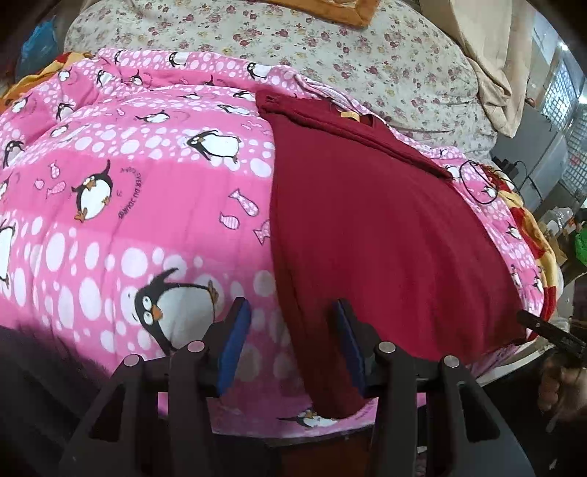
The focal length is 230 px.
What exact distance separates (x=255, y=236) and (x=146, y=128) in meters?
0.176

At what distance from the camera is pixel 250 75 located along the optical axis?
359 millimetres

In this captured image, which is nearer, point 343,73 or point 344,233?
point 344,233

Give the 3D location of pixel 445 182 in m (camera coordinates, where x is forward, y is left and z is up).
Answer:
(0.352, -0.294, 0.123)

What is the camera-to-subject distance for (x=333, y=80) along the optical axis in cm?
42.1

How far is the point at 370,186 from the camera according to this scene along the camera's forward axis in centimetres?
19.6

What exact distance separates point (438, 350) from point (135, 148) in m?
0.286

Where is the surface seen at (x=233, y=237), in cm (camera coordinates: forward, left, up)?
(13.1, 3.6, 0.5)

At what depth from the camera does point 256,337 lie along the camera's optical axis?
0.109m

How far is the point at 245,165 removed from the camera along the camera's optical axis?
6.68 inches

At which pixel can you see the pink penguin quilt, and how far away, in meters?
[128, 205], 0.117 meters

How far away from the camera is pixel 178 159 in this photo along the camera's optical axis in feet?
0.495

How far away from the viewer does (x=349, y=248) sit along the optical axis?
0.473 ft

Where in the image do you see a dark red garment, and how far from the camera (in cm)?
[367,228], 16.1 cm

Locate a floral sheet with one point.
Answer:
(330,48)

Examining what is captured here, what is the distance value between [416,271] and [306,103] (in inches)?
15.70

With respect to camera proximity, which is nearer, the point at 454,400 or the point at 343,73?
the point at 454,400

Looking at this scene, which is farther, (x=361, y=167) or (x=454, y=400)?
(x=361, y=167)

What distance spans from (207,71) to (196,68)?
0.029 m

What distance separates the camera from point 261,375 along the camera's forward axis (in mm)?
103
